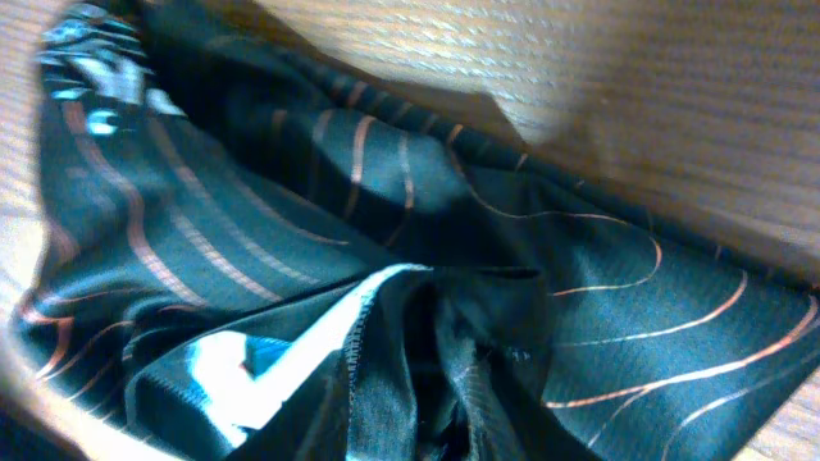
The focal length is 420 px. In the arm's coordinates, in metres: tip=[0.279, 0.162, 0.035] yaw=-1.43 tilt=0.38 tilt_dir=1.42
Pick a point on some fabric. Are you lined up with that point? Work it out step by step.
Fabric: at (587, 339)
Spot straight below the gripper: (421, 355)
Offset right in the image ≈ 0.038 m
Offset up in the image ≈ 0.001 m
Image right, in the arm's axes = (cos(yaw), sin(yaw)) = (cos(-1.43), sin(-1.43)) = (0.140, -0.990)
Image up, in the arm's axes = (-sin(yaw), cos(yaw)) = (0.990, 0.140)
Move = offset right * image right + offset up * image up = 0.038 * (0.140, -0.990) + 0.001 * (0.990, 0.140) = (0.006, -0.037) m
New position = tip + move = (0.279, 0.162) + (0.006, -0.037) = (0.285, 0.125) m
Distance to move = sqrt(0.006^2 + (-0.037)^2) = 0.037 m
Lined up (within 0.02 m)? 0.037 >= 0.02, so no
